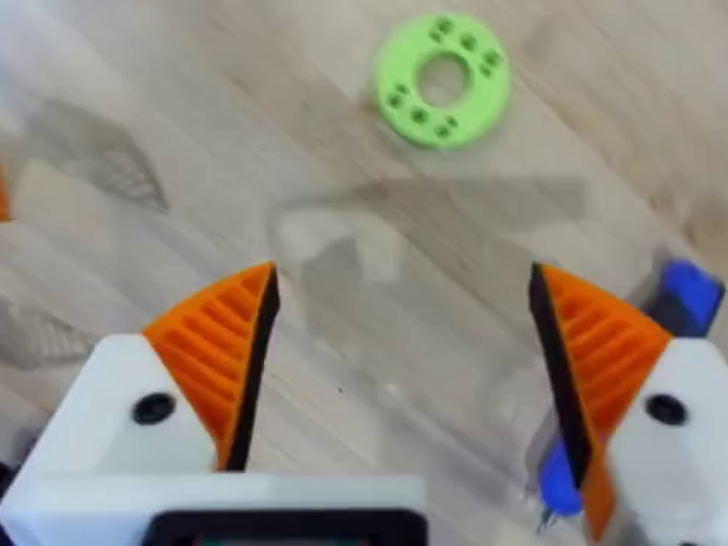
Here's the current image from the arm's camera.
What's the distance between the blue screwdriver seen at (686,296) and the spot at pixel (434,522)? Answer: ~9.8 in
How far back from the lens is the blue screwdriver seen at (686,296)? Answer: Around 14.4 in.
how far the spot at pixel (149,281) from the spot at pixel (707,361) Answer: It comes to 14.1 in.
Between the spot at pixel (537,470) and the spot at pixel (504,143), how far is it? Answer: My estimate is 9.8 in.
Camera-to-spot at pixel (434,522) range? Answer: Estimated at 16.7 in.
